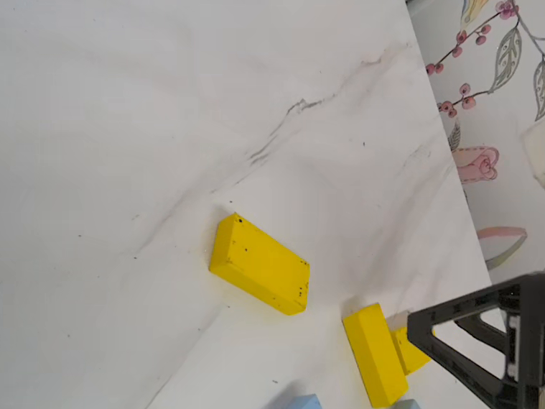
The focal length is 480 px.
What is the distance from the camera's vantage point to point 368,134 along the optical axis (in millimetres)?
440

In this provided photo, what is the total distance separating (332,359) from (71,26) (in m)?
0.22

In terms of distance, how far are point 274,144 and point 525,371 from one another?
20.4cm

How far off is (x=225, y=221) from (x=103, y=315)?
0.08 metres

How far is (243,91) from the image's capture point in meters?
0.33

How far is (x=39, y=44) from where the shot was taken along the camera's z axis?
233 mm

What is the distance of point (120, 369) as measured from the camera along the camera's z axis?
0.20 meters

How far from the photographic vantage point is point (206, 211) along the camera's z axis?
10.50 inches

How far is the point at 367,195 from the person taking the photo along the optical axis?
0.40m

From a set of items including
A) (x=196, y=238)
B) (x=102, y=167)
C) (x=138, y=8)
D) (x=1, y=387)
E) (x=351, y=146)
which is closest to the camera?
(x=1, y=387)

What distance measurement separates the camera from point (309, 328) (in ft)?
0.96

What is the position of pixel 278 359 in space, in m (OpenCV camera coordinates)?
(0.004, 0.082, 0.265)

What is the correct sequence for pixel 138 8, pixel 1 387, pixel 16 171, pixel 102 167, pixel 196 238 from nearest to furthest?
pixel 1 387 → pixel 16 171 → pixel 102 167 → pixel 196 238 → pixel 138 8

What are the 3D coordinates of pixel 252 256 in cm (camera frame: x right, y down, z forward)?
(-1.0, 2.7, 25.7)

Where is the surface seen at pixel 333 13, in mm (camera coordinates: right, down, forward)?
(59, -164, 471)

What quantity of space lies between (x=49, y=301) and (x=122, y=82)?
114 mm

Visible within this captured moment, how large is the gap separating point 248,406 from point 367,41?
1.251 feet

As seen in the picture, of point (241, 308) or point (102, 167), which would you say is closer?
point (102, 167)

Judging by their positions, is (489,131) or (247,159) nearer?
(247,159)

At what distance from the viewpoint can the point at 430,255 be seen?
0.45 m

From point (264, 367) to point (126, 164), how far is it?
0.12 meters

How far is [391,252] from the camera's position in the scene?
396 millimetres

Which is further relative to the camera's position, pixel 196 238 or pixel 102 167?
pixel 196 238
